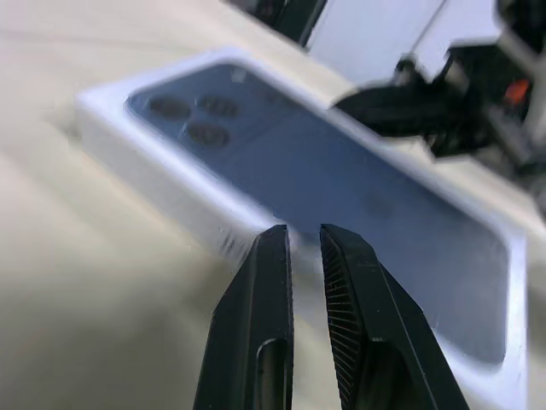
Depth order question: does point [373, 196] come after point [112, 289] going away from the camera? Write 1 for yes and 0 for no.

1

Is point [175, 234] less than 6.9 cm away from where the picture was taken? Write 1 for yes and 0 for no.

0

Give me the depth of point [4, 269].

9.8 cm

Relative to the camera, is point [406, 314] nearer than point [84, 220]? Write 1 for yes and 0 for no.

1

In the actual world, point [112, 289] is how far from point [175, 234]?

3.3 cm

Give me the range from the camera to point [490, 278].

13.7 cm

